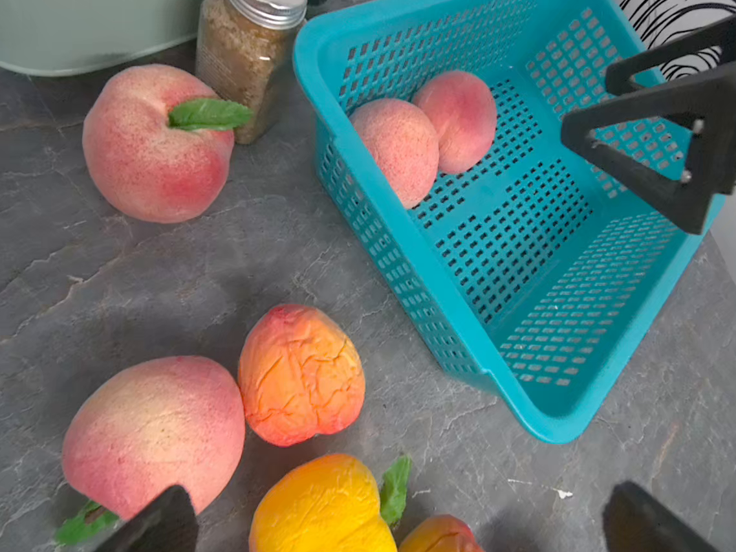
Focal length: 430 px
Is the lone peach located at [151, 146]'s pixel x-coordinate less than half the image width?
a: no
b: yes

b: yes

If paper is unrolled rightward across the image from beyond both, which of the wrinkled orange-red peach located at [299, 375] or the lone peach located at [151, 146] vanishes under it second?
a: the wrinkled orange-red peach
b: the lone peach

a: the wrinkled orange-red peach

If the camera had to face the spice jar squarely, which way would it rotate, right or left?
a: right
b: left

b: left

